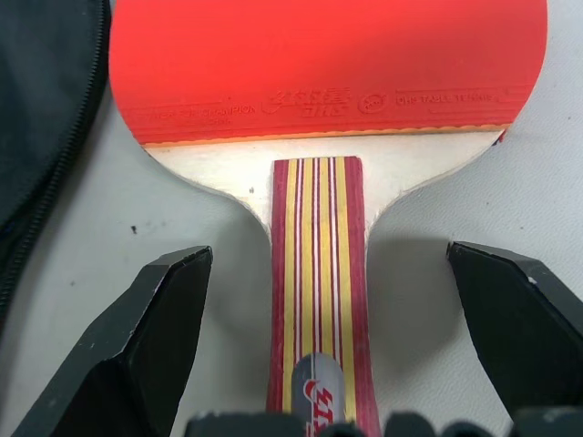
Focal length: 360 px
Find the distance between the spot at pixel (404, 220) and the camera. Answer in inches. Around 4.4in.
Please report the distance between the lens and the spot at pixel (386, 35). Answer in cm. Around 10.6cm.
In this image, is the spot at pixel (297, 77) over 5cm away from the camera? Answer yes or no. Yes.
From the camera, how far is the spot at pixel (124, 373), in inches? Around 2.3in.
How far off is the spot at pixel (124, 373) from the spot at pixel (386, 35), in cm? Around 10.9cm.
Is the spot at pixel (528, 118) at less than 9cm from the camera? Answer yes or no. No.
